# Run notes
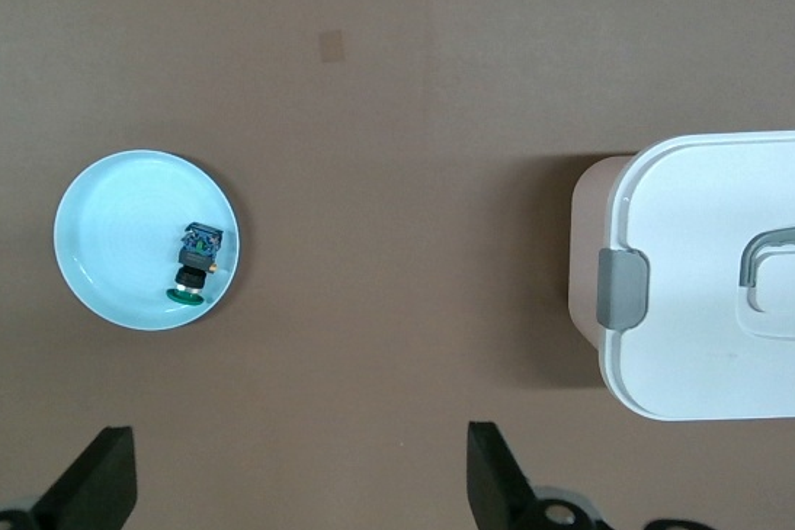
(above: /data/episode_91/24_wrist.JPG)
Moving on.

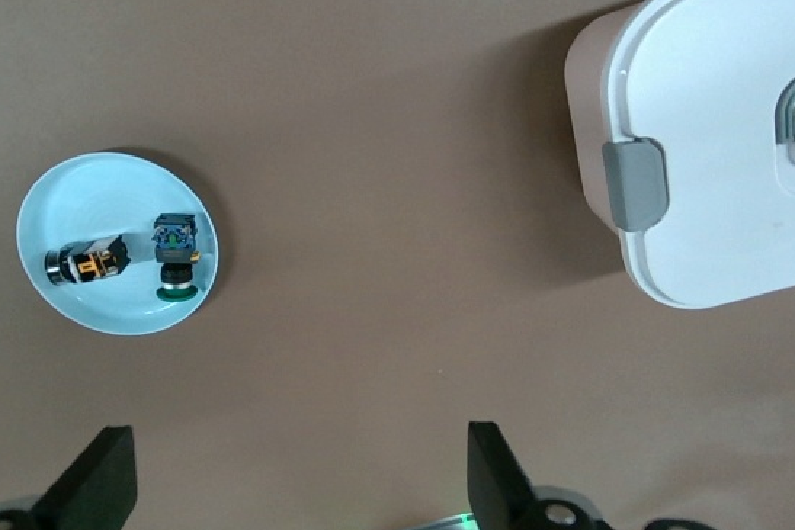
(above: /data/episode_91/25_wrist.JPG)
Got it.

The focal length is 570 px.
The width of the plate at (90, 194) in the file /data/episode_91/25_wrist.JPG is 185 millimeters.
